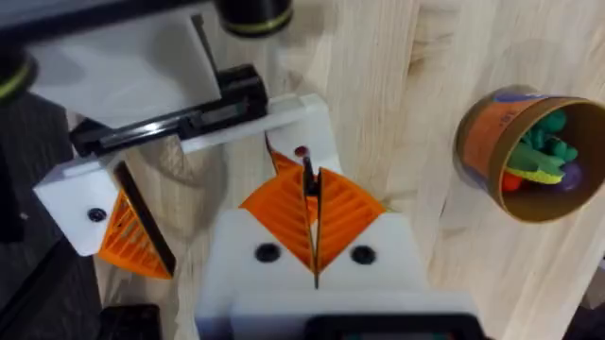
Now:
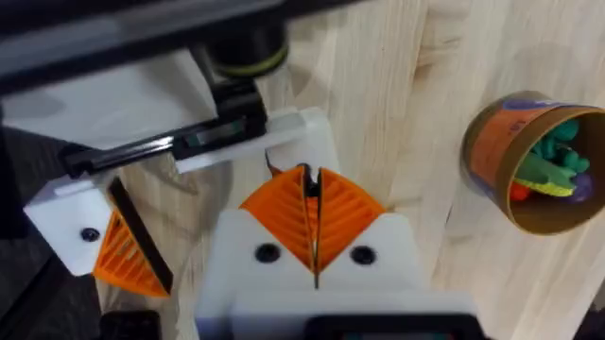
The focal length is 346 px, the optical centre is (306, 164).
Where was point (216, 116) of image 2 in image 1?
[219, 97]
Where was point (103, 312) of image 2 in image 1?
[103, 305]
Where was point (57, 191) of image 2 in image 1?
[65, 172]
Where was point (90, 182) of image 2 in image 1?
[97, 164]
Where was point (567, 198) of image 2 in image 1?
[557, 186]
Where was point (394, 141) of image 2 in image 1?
[389, 134]
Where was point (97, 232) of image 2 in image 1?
[104, 213]
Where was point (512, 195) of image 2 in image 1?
[504, 184]
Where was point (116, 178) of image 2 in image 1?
[122, 162]
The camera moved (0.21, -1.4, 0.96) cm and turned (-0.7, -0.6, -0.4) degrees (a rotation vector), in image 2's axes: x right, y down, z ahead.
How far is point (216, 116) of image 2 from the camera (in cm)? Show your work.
Match in image 1: (219, 97)
Lens distortion: small
Without the rotation = (219, 97) rotated by (0.7, 0.6, 0.4) degrees = (223, 92)
Shift in y = 92 - 116 = -24 px
Pixels from centre = 92 - 164 = -72 px
Depth = (focal length * move down - pixels from centre * move ahead) / shift = (346 * (-1.4) - (-72) * 0.96) / (-24) = (-484.4 - (-69.12)) / (-24) = -415.28 / (-24) = 17.3 cm
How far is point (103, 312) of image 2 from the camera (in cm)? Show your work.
Match in image 1: (103, 305)
Lens distortion: small
Without the rotation = (103, 305) rotated by (0.7, 0.6, 0.4) degrees = (108, 298)
Shift in y = 298 - 312 = -14 px
Pixels from centre = 298 - 164 = 134 px
Depth = (focal length * move down - pixels from centre * move ahead) / shift = (346 * (-1.4) - 134 * 0.96) / (-14) = (-484.4 - 128.64) / (-14) = -613.04 / (-14) = 43.8 cm
